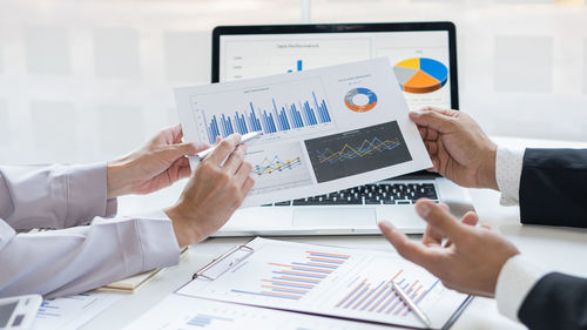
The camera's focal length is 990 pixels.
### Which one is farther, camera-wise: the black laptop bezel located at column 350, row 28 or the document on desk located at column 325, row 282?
The black laptop bezel.

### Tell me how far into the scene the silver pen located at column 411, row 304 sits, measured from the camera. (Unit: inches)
About 37.9 in.

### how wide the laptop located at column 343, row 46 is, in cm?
About 34.3 cm.

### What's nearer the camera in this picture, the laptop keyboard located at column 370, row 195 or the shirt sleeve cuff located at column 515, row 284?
The shirt sleeve cuff.

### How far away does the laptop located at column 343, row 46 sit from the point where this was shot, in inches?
About 55.5 in.

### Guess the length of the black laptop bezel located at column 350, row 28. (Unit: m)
About 0.341 m.

